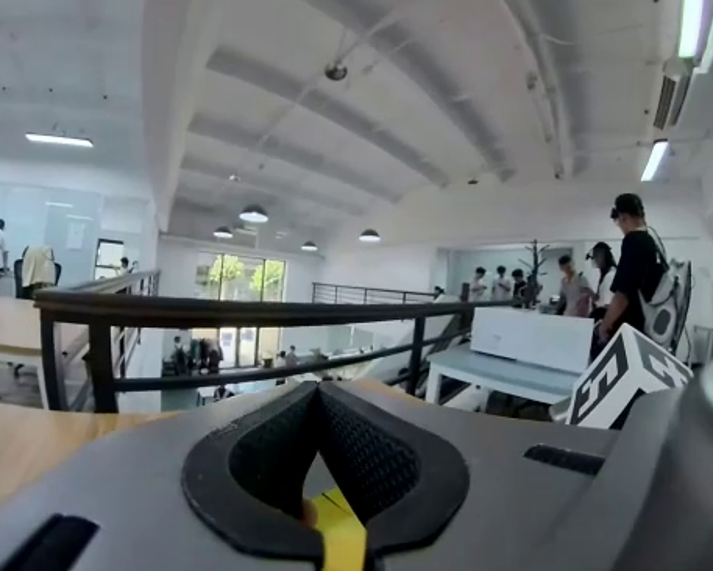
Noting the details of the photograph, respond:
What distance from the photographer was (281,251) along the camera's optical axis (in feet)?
21.33

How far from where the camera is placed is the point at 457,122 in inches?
113.38

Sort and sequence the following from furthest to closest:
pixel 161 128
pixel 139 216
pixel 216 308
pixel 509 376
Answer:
pixel 139 216, pixel 161 128, pixel 509 376, pixel 216 308

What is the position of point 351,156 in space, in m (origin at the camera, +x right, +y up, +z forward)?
(-0.029, 2.602, 4.402)

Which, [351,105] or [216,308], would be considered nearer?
[216,308]

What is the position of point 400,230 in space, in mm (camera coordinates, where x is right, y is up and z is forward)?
(1179, 1453, 6204)

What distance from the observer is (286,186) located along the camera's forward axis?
530.8cm

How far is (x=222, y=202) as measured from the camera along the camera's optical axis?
5422 mm

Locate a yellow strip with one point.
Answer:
(340, 560)

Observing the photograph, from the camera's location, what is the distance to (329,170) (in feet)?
15.55

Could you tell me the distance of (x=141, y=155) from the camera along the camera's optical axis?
2.86m

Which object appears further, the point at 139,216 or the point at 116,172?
the point at 139,216

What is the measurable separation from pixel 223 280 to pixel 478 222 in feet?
21.08

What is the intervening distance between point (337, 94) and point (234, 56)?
4.772 ft

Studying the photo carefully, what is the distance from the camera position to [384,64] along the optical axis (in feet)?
6.45

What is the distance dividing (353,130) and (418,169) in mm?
1823

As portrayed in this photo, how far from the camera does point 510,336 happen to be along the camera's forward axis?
1.17 metres

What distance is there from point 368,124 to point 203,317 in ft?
13.22
